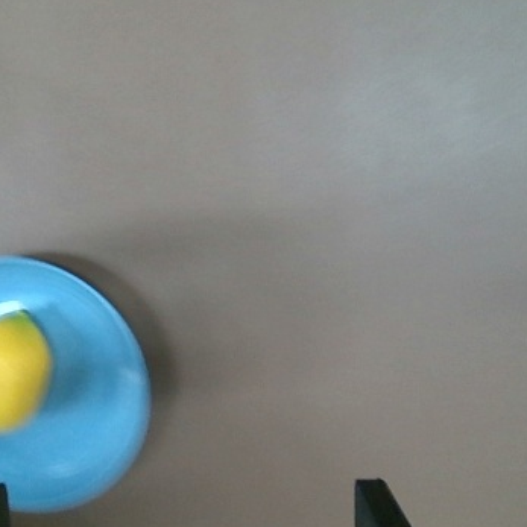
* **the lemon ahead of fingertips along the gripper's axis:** 24.9 cm
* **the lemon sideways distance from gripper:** Left: 14.1 cm
